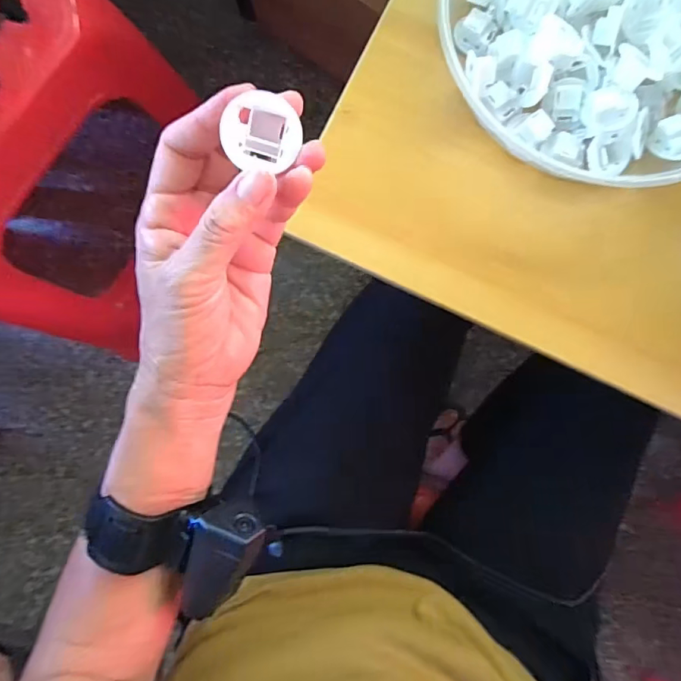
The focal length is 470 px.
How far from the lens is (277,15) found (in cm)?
85.2

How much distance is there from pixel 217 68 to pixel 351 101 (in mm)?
678

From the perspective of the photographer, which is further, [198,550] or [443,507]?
[443,507]

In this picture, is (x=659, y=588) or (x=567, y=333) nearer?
(x=567, y=333)

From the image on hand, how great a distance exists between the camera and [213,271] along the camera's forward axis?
0.207 m

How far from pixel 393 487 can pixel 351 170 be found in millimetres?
296

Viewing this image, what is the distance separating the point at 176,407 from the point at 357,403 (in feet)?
0.755

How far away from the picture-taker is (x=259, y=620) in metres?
0.356

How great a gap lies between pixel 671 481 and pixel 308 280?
29.60 inches

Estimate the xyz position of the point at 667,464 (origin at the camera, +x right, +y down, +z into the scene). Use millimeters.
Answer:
(597, 223, 834)

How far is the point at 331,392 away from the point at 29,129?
35.4 cm

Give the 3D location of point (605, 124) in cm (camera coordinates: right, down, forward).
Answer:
(16.9, -13.8, 27.7)

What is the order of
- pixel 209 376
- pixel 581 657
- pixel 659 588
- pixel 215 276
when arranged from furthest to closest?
pixel 659 588, pixel 581 657, pixel 209 376, pixel 215 276

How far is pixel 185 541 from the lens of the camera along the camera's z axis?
27.5 centimetres

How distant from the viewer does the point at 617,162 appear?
0.965 feet

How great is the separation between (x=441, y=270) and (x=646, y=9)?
8.32 inches

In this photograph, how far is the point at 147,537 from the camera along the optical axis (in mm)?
273

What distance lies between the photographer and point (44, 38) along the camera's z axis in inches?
15.62

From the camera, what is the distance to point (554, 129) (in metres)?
0.297

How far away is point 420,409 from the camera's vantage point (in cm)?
46.9

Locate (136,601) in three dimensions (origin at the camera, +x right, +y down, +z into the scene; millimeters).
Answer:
(-111, 142, 281)

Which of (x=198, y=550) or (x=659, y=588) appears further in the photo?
(x=659, y=588)

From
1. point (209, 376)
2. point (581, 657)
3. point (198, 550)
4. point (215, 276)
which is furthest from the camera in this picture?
point (581, 657)
